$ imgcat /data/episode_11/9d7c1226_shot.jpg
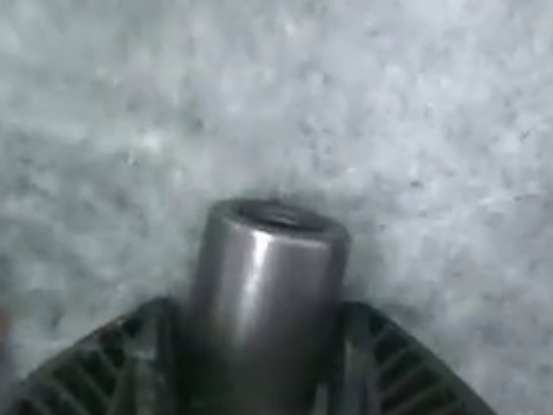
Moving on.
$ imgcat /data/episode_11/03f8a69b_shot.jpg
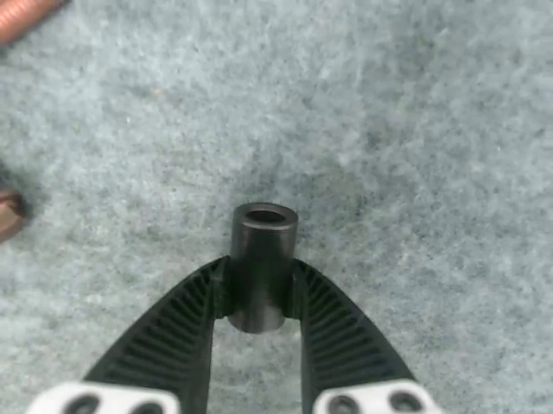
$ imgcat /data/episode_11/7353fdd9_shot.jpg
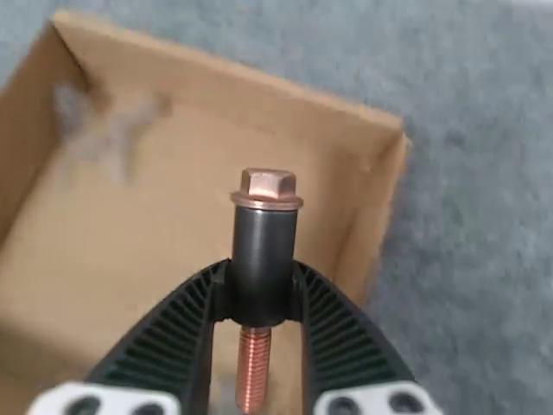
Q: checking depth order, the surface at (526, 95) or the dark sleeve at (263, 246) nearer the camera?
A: The dark sleeve at (263, 246)
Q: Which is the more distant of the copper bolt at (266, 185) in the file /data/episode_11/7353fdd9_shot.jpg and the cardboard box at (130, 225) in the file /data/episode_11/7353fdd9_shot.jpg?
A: The cardboard box
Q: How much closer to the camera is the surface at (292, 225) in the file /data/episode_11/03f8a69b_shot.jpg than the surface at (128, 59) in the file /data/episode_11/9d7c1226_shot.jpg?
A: 2.2 cm
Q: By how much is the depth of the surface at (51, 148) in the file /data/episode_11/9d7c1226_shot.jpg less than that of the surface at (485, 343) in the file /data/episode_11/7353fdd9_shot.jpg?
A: 4.9 cm
